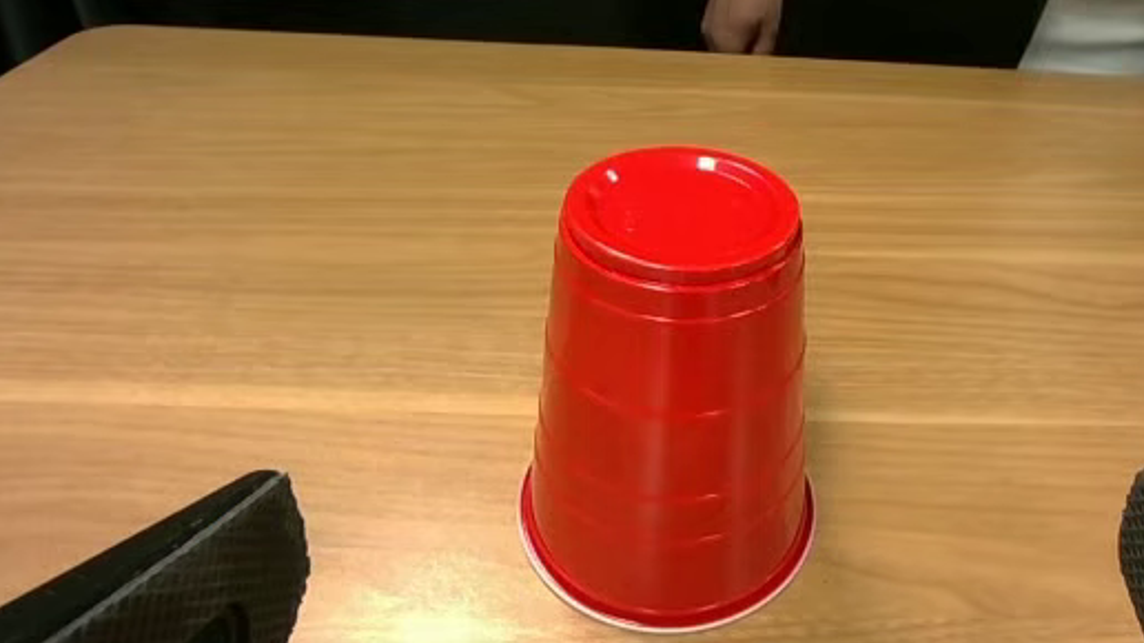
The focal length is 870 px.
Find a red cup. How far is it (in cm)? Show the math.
Location: (668, 499)
Endpoints: (667, 149), (667, 630)
Size in the image = 630 - 149 = 481 px
Real size ≈ 13.7 cm
Depth = focal length × real size / size in the image = 870 × 13.7 / 481 = 24.8 cm
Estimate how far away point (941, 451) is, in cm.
31.1
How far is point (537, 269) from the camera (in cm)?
38.9
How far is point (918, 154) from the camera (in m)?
0.51
